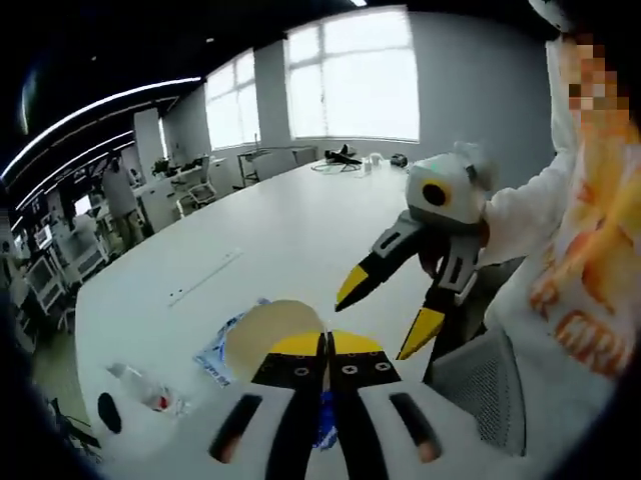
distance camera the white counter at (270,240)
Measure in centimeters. 66.7 centimeters
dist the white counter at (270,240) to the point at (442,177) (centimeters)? 59.2 centimeters
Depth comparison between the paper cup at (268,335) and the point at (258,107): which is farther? The point at (258,107)
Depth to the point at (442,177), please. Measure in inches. 5.7 inches
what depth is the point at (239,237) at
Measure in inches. 27.7 inches
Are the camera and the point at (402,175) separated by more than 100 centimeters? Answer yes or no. Yes
